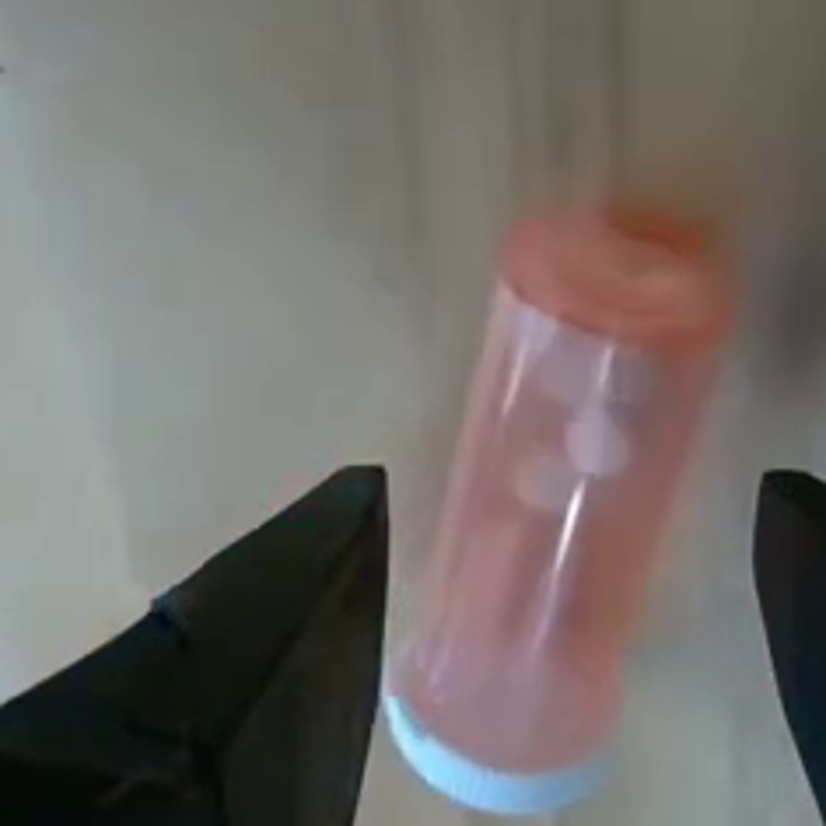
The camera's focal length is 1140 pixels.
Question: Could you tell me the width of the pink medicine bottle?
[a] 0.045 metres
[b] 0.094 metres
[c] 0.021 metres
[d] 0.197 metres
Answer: c

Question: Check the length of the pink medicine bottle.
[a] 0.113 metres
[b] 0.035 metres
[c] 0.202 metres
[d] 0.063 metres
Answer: d

